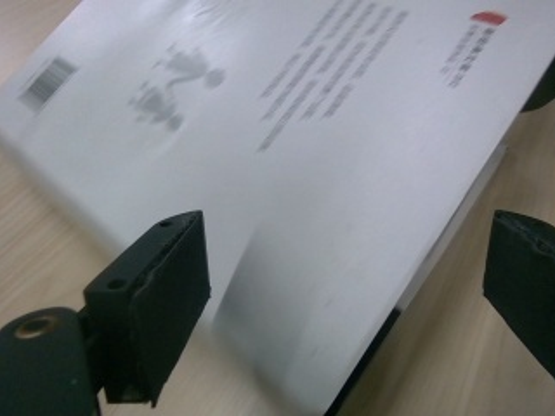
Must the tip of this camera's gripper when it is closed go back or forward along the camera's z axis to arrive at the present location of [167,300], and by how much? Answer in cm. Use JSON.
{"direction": "back", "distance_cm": 3.8}

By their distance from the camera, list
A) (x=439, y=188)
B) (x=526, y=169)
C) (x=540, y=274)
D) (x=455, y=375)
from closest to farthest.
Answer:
(x=540, y=274), (x=439, y=188), (x=455, y=375), (x=526, y=169)

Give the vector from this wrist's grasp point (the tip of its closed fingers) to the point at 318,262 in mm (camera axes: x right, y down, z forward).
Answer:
(-8, 8, -7)

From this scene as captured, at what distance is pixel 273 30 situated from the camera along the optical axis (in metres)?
0.145

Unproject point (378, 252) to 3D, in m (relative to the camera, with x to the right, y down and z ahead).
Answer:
(0.027, 0.012, 0.099)

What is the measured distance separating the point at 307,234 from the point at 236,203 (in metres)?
0.027

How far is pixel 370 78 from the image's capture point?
121 mm

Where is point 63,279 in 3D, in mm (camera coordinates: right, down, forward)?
(-95, 32, 176)

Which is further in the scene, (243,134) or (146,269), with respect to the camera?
(243,134)

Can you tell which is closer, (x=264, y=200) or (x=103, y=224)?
(x=264, y=200)

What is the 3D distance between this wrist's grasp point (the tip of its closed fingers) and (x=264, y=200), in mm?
26

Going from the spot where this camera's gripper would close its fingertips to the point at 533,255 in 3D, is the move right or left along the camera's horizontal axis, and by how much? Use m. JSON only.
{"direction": "right", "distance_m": 0.032}

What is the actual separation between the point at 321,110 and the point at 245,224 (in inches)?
1.77

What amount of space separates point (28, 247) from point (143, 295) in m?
0.156

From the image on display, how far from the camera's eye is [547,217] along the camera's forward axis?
0.488 feet

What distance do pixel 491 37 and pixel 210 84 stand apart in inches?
3.87

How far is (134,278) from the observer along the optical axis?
0.067m

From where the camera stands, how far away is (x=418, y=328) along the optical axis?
0.134 meters

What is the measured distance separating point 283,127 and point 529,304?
87mm

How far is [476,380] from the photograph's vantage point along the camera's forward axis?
0.121 metres

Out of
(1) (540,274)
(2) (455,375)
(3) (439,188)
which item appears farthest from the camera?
(2) (455,375)

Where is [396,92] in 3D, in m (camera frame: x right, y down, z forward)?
(0.037, -0.036, 0.115)

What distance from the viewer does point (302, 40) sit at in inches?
5.41

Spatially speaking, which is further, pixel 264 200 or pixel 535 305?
pixel 264 200

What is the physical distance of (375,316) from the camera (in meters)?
0.094

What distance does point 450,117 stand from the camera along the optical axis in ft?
0.346

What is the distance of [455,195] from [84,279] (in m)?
0.157
